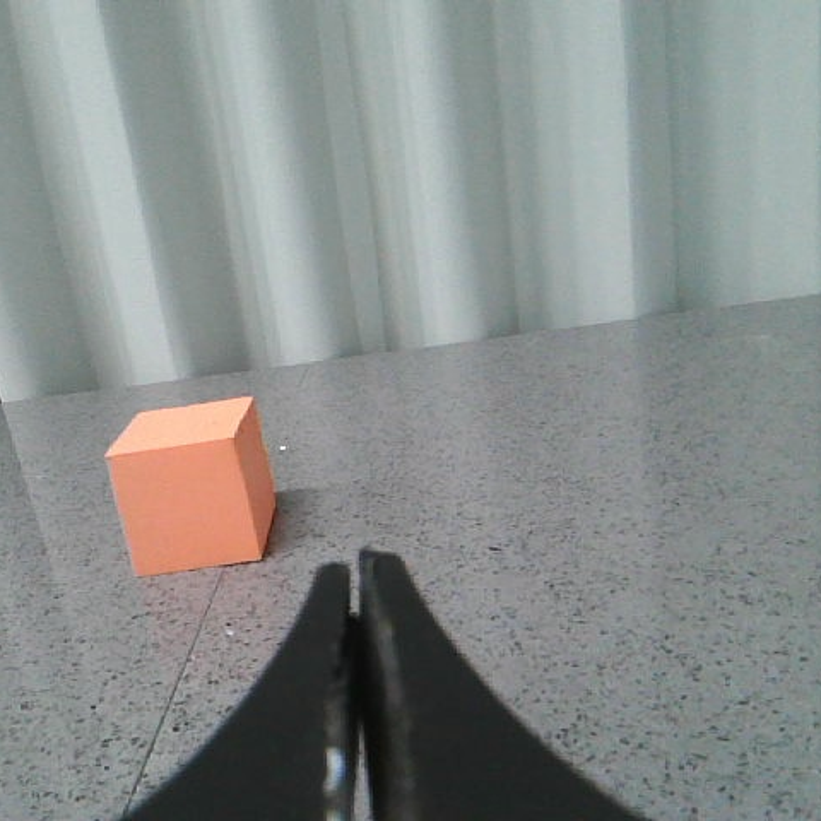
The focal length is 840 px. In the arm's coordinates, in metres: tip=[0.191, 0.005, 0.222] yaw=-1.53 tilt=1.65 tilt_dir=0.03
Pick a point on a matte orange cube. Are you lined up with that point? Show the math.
Matte orange cube: pixel (192, 483)
Going straight down, the gripper lands: below the picture
Error right in the picture ≈ -0.088 m
Error up in the picture ≈ 0.250 m
Picture right, in the arm's axes = (cos(yaw), sin(yaw)) = (cos(-1.53), sin(-1.53)) = (0.041, -0.999)
Picture up, in the arm's axes = (-sin(yaw), cos(yaw)) = (0.999, 0.041)
Move = error right × picture right + error up × picture up = -0.088 × (0.041, -0.999) + 0.250 × (0.999, 0.041) = (0.246, 0.098) m
New position = tip + move = (0.191, 0.005) + (0.246, 0.098) = (0.437, 0.103) m
Distance to move = √(0.246² + 0.098²) = 0.265 m
Lined up (within 0.02 m)? 0.265 ≥ 0.02, so no
